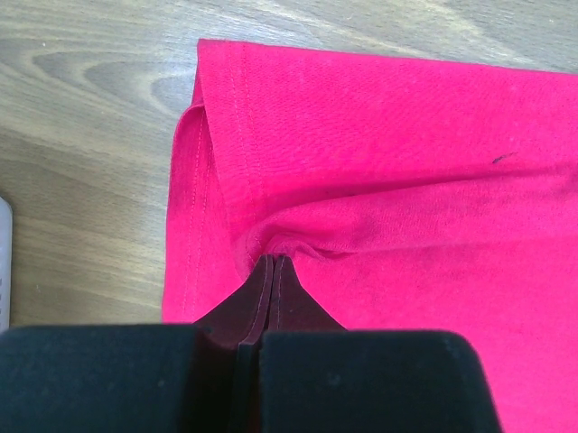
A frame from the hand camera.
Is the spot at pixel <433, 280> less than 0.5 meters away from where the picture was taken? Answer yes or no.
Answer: yes
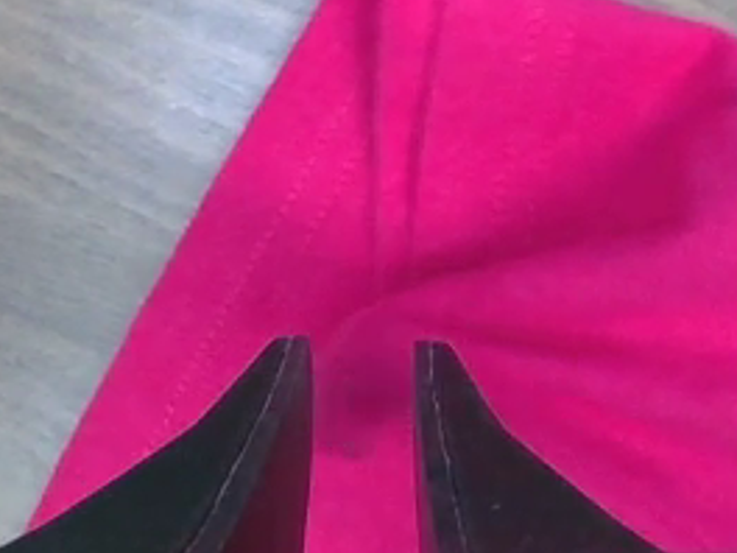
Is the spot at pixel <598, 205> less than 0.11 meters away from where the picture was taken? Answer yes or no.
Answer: no
